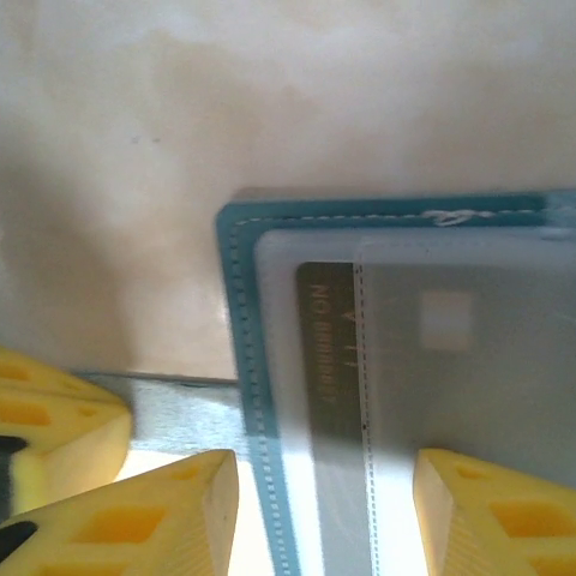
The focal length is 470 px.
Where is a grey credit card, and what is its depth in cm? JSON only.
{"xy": [323, 282], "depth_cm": 8.9}
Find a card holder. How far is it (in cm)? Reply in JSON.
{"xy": [543, 353], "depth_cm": 8.4}
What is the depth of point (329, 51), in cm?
7.6
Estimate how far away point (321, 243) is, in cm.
8.7
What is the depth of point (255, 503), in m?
0.120
